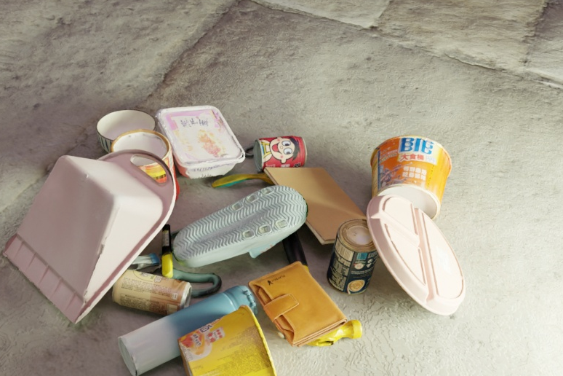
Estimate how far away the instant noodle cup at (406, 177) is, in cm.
123.1
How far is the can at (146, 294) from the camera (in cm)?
106.2
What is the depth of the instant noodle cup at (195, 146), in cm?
130.5
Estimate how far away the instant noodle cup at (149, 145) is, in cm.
123.0
